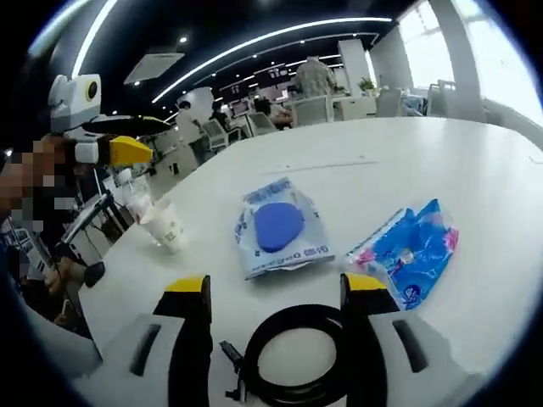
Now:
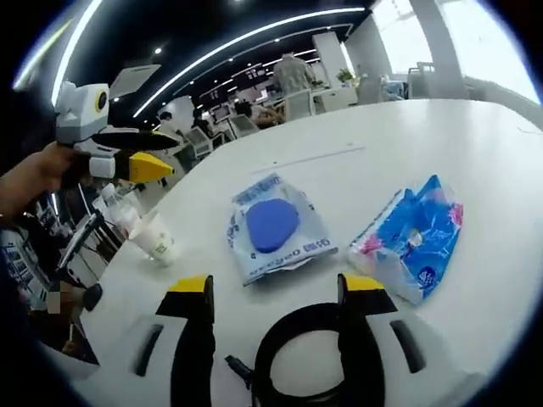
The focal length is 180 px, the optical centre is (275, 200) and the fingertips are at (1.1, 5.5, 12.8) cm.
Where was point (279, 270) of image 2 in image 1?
[279, 269]
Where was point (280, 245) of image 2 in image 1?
[283, 246]
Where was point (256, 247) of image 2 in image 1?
[261, 245]
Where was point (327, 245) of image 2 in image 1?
[325, 252]
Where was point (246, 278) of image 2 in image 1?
[248, 273]
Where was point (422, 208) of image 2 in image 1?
[419, 229]
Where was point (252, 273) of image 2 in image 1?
[254, 269]
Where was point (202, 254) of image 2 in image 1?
[209, 246]
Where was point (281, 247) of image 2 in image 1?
[283, 248]
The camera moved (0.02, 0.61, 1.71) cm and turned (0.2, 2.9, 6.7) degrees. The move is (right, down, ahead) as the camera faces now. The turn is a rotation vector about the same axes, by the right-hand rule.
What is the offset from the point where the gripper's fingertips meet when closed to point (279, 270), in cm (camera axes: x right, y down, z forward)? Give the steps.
In image 1: (279, 269)
Lens distortion: small
Corrected for the turn = (279, 269) rotated by (-0.2, -2.9, -6.7) degrees = (278, 269)
Parallax in x = 278 - 279 = -1 px, too small to triangulate
Depth by eye ≈ 16.4 cm
Right of the camera ≈ 0.4 cm
Down from the camera ≈ 6.8 cm
Offset = (right, down, depth) - fingertips = (0.4, 6.8, 16.4) - (1.1, 5.5, 12.8) = (-0.7, 1.3, 3.6) cm
Would closing now pinch that exact spot? no
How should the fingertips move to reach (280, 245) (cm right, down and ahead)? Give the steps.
In image 1: (283, 246)
Lens distortion: small
Corrected for the turn = (283, 246) rotated by (-0.2, -2.9, -6.7) degrees = (279, 246)
Parallax in x = 279 - 280 = -1 px, too small to triangulate
Depth by eye ≈ 21.2 cm
Right of the camera ≈ 0.6 cm
Down from the camera ≈ 5.5 cm
Offset = (right, down, depth) - fingertips = (0.6, 5.5, 21.2) - (1.1, 5.5, 12.8) = (-0.5, 0.0, 8.4) cm
Would closing now pinch that exact spot? no
